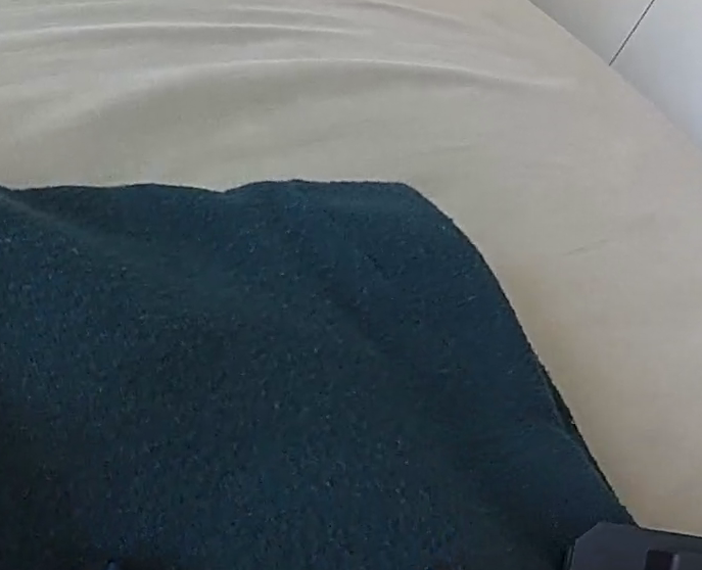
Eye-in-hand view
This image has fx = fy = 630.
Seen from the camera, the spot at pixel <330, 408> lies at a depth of 6 in.
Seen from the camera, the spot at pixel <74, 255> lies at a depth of 6 in.
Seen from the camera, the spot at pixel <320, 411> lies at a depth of 6 in.
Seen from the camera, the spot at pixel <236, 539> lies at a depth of 5 in.
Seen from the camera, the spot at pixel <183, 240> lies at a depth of 7 in.
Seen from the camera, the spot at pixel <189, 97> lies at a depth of 12 in.
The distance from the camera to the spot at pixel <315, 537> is 5 in.
